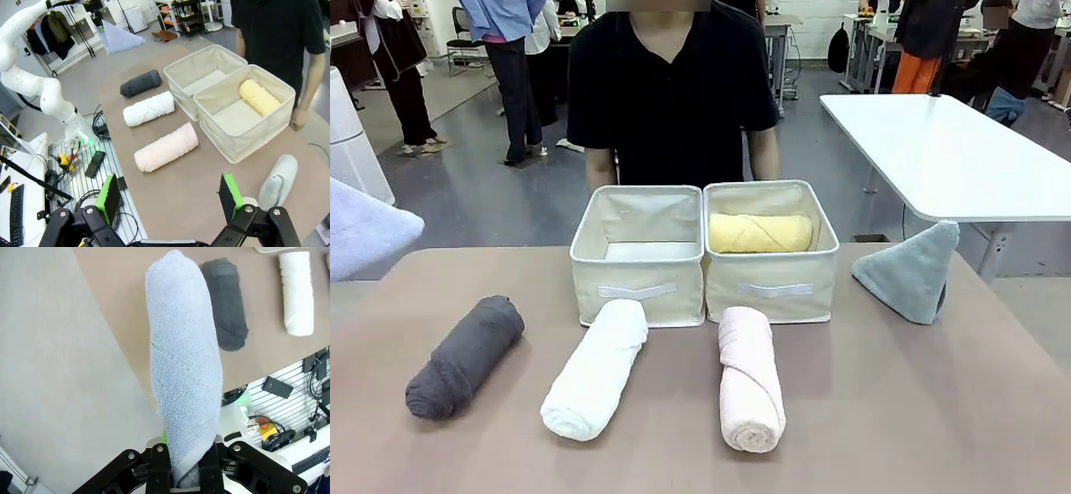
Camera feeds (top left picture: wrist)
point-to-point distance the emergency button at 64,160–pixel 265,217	101.3 cm
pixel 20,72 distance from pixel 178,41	277.6 cm
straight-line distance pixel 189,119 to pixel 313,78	53.4 cm
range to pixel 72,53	372.0 cm
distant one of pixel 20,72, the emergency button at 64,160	The emergency button at 64,160
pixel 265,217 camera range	8.8 cm
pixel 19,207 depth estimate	76.8 cm
